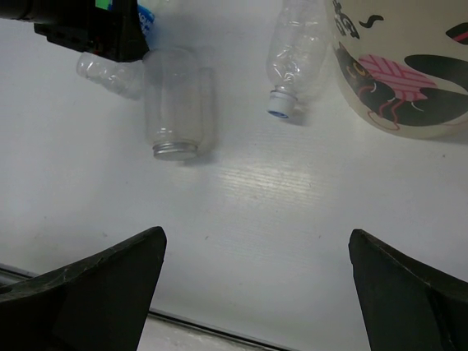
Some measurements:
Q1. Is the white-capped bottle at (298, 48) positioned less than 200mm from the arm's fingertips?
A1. No

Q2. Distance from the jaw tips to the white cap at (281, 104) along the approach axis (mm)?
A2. Approximately 222mm

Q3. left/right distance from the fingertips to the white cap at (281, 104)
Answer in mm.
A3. Right: 19mm

